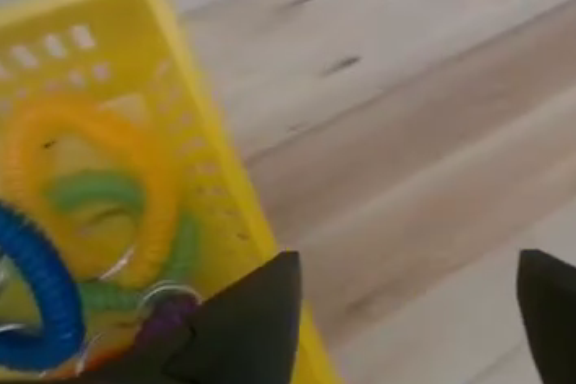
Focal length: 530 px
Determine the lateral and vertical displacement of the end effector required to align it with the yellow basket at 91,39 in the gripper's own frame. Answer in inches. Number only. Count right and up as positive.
[-3.1, 1.7]

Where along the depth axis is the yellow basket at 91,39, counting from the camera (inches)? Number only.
5.1

